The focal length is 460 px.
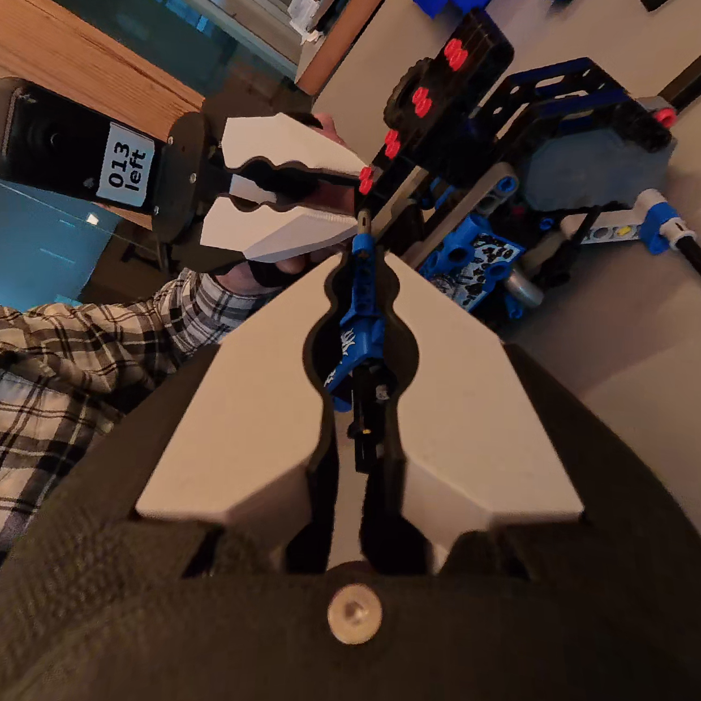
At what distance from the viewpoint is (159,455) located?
0.243 ft

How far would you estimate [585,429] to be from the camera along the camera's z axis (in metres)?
0.077

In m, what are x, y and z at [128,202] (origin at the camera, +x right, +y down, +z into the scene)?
(-0.124, -0.085, 0.251)

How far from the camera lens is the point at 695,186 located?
14.4 cm

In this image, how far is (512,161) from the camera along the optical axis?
0.130 meters

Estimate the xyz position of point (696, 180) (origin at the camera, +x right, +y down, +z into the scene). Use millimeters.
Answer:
(117, -58, 145)

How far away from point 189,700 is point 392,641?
0.066ft

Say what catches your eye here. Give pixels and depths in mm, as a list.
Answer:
- chassis (441, 102): 120 mm
- plaid sleeve (77, 342): 377 mm

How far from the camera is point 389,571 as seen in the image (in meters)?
0.193

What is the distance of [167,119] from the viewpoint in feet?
2.081

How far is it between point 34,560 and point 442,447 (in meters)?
0.057

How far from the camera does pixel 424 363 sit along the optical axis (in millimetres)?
90

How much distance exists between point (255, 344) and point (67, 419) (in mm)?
290

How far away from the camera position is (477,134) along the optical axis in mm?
130
